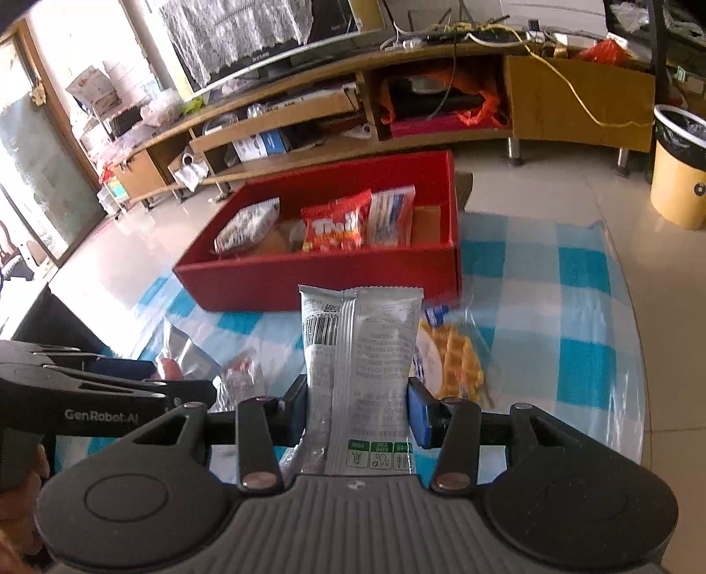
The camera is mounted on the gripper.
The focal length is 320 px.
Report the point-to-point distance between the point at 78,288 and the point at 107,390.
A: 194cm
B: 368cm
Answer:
A
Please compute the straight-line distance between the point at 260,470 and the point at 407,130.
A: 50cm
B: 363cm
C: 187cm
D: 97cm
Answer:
D
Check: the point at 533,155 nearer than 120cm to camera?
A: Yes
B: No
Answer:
A
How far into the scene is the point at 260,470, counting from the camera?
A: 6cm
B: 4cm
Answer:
A
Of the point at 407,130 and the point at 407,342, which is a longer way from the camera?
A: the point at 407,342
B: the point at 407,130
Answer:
B
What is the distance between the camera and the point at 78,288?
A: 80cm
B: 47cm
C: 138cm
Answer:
C
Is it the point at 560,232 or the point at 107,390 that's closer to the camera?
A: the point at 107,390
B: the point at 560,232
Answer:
A
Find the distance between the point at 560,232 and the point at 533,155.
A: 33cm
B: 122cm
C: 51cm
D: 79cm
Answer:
D
